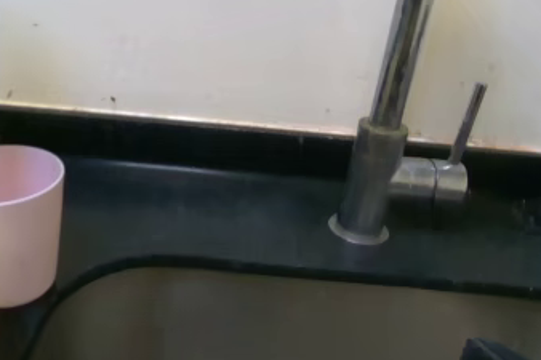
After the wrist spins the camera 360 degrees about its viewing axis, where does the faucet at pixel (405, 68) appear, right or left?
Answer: right
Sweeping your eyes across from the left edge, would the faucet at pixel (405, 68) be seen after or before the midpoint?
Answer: after
